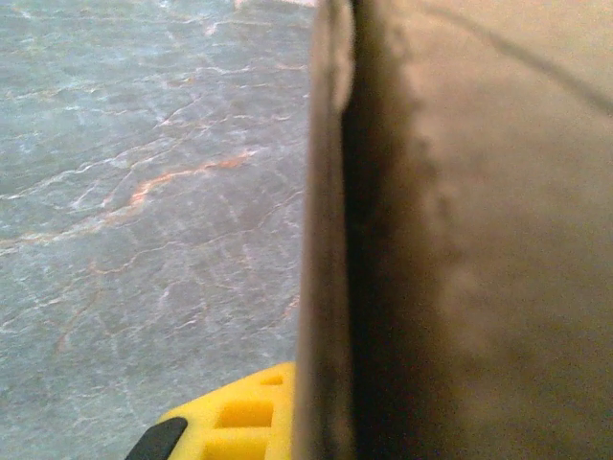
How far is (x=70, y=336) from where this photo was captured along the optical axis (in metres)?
0.163

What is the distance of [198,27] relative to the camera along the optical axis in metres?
0.333

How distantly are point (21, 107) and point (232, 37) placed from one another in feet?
0.605

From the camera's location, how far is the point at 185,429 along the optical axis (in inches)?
2.57

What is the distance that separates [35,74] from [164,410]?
23.2 centimetres

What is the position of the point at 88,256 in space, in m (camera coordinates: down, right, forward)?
(0.013, -0.106, 0.186)

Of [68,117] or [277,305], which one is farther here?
[68,117]

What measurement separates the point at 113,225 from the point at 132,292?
41mm

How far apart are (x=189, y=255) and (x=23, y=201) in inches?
3.49

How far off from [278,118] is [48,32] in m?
0.178

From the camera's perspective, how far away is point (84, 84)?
0.253 m

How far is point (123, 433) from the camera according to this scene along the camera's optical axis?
0.148 metres

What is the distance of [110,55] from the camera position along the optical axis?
10.97 inches

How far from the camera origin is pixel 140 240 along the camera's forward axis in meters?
0.198

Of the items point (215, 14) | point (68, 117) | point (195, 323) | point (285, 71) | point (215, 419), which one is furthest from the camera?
point (215, 14)

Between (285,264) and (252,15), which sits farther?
(252,15)

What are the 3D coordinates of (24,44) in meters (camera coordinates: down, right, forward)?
(-0.129, -0.193, 0.260)

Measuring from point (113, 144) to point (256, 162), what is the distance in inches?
3.50

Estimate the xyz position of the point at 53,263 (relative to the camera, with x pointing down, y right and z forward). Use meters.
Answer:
(0.015, -0.119, 0.179)

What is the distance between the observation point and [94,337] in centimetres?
16.5

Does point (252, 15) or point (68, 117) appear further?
point (252, 15)

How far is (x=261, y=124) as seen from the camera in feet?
0.920

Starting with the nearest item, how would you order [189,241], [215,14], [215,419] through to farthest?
[215,419]
[189,241]
[215,14]
